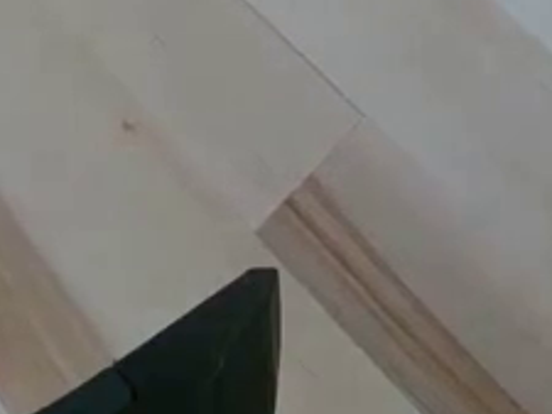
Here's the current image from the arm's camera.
estimated depth of pixel [447, 150]:
20.7 centimeters
closer to viewer pixel [96, 393] vs pixel [381, 111]:
Pixel [96, 393]
pixel [74, 251]-pixel [550, 295] closer to camera:
Pixel [550, 295]
